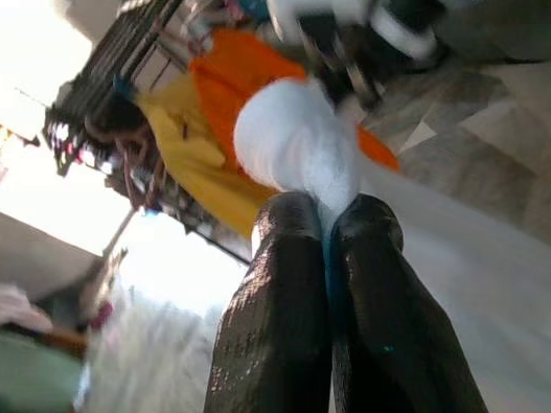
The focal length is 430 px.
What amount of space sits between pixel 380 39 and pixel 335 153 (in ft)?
0.779

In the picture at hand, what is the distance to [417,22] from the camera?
291mm

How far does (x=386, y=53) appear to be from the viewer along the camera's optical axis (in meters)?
0.305

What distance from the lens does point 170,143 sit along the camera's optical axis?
87.2 centimetres

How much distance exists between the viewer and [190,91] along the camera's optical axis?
967mm

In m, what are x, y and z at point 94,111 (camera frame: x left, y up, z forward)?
(0.398, 0.210, 0.939)

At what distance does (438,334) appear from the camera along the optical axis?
0.202 feet

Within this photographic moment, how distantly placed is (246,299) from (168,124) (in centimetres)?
87.1

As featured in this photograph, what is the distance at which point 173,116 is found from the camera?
90.0 centimetres

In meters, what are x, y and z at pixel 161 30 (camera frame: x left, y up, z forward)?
(0.242, 0.374, 0.897)

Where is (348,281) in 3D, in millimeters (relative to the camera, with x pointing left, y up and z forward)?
(-12, -12, 67)

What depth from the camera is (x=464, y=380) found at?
0.060 meters

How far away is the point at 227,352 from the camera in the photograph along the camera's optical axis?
6.1cm

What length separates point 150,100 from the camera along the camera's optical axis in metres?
0.898

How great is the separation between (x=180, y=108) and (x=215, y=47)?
0.170 m
